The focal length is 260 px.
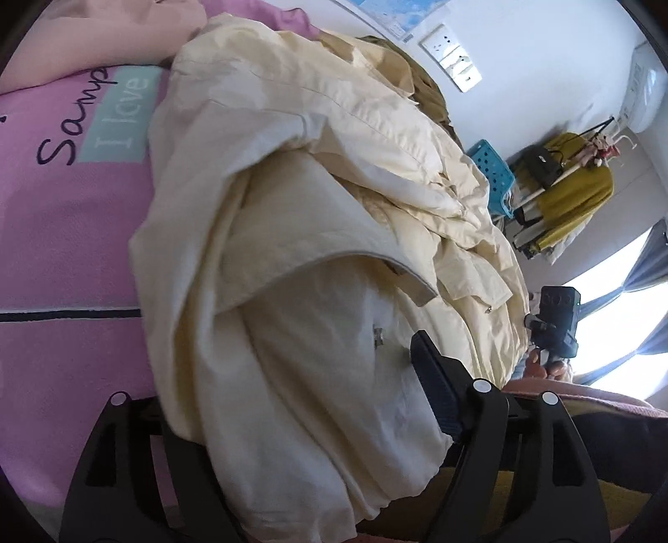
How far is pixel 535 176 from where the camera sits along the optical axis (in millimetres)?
896

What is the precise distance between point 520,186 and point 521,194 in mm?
71

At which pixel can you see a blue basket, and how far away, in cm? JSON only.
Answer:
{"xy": [496, 176], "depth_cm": 78.6}

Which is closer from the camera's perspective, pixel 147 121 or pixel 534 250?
pixel 147 121

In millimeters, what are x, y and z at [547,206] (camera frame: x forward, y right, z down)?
(875, 993, -316)

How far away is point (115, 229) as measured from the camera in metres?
0.102

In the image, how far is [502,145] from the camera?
2.765 ft

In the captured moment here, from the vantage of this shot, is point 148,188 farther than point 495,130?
No

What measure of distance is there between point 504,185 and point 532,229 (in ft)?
1.248

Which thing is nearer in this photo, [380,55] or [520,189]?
[380,55]

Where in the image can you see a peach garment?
(96, 37)

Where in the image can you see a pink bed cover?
[62, 233]

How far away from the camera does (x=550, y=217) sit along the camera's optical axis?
869mm

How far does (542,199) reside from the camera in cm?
89.1

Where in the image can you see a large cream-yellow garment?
(317, 217)

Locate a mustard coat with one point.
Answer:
[575,196]

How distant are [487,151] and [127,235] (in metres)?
1.083

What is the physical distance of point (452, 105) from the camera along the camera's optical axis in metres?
0.592

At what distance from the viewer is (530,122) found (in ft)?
2.302

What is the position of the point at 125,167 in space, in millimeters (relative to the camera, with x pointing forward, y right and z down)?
(111, -131, -67)

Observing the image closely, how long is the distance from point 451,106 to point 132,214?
32.13 inches

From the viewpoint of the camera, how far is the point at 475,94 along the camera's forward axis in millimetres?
555
